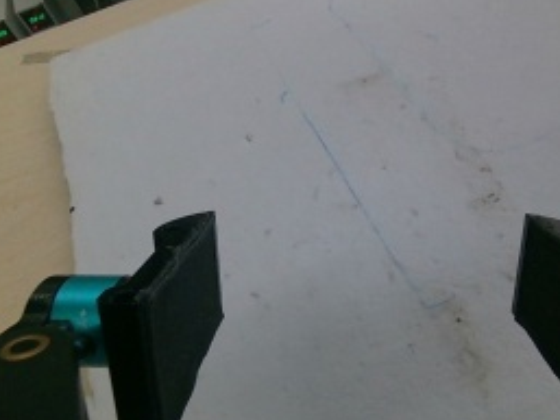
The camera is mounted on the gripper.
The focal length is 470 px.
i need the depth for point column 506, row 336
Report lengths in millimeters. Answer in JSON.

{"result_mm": 171}

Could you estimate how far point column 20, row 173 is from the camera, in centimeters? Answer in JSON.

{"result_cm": 28.9}

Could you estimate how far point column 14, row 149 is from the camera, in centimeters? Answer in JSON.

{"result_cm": 30.3}

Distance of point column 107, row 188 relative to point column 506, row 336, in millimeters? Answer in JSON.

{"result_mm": 203}

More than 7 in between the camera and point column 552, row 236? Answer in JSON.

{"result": false}

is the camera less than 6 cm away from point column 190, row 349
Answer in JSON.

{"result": false}

